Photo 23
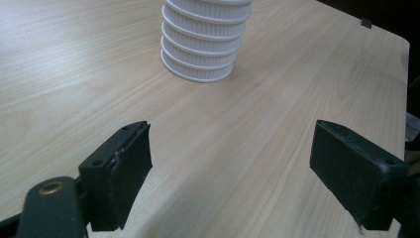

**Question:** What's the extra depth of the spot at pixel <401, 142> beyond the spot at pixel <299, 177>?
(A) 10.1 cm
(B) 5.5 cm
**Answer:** B

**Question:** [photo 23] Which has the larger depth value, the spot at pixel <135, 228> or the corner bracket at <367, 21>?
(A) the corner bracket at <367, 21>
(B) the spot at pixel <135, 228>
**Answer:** A

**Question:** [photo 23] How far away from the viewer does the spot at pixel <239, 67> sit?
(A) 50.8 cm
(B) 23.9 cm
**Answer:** B

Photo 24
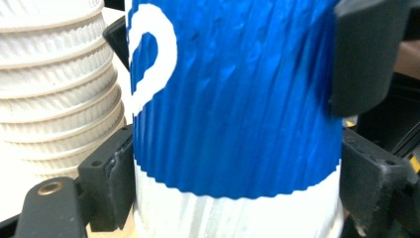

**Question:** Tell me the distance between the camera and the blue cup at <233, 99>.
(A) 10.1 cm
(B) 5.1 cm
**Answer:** B

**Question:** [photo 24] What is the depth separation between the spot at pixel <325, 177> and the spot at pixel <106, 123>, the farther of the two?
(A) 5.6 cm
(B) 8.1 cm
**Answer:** B

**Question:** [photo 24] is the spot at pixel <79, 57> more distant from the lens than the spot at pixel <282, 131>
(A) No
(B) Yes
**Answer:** B

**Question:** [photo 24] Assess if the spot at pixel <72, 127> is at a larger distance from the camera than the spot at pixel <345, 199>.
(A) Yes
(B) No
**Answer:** A

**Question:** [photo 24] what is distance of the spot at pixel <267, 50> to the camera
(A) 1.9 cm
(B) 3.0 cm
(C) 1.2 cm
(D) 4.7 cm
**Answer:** D

